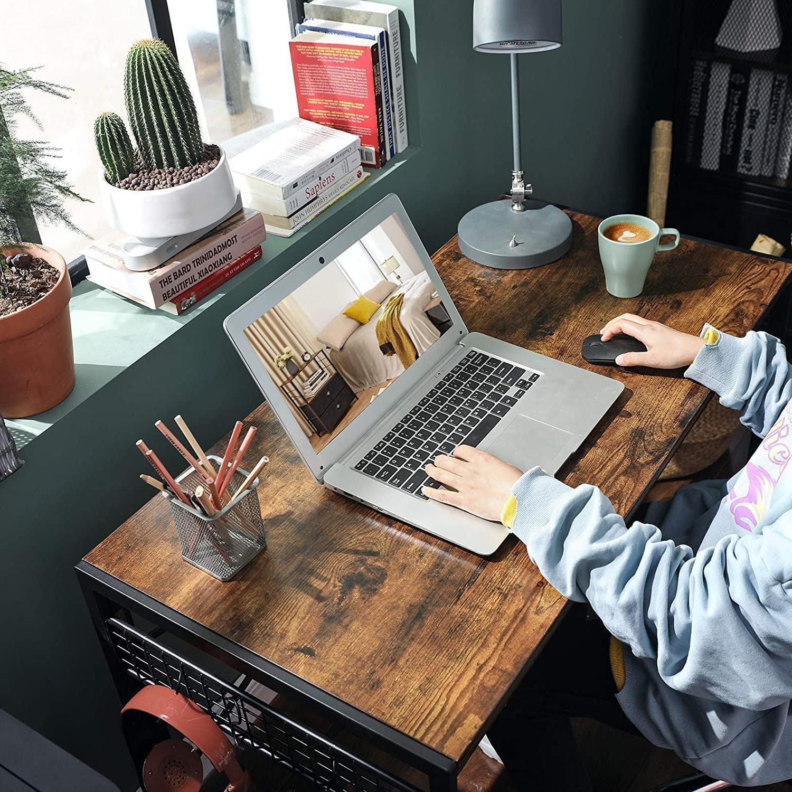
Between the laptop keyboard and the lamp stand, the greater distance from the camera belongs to the lamp stand.
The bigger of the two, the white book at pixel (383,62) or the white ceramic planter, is the white book.
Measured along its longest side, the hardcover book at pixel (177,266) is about 0.8 ft.
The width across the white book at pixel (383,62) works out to 0.4 ft.
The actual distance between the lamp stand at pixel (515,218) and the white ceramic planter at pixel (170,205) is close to 1.9 ft.
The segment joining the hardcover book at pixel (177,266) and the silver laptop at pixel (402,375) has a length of 1.1 ft.
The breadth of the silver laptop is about 1.3 ft.
